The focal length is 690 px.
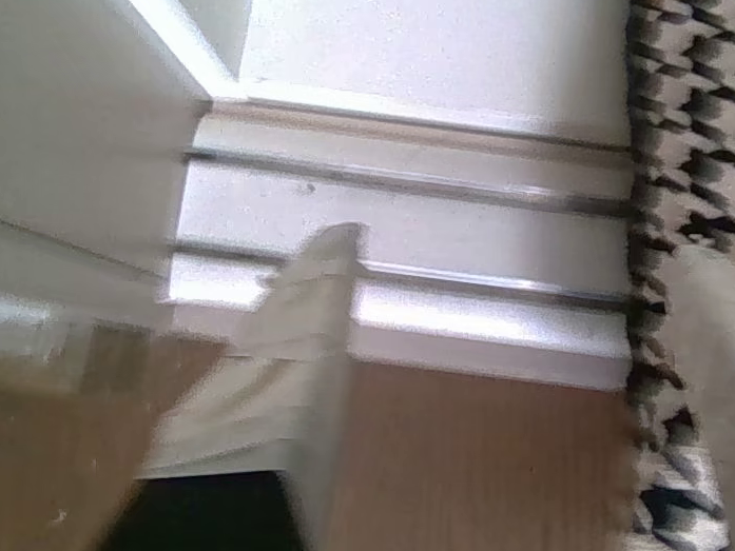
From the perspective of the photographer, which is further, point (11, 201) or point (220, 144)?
point (220, 144)

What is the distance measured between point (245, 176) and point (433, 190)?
0.083 metres

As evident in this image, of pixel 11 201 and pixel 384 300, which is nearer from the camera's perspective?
pixel 11 201

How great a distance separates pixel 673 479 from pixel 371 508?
0.618ft

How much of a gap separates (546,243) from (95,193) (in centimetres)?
17.6

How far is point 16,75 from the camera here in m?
0.191

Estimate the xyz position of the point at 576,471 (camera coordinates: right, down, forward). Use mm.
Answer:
(106, 99, 335)

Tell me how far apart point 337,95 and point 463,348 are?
12.5 centimetres

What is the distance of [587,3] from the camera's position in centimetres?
29.2

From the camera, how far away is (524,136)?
0.972ft

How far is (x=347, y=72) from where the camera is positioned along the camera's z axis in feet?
1.004

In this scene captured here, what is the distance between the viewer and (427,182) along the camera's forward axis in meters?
0.302

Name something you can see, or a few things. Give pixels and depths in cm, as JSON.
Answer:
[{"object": "ridged silver-white floor track", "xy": [410, 199], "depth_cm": 30.2}]

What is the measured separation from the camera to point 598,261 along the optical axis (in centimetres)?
28.8

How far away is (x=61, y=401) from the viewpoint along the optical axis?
1.183ft

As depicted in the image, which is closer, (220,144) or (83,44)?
(83,44)

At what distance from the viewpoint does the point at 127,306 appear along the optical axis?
0.277 m

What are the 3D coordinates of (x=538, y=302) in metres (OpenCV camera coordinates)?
(0.075, 0.012, 0.292)
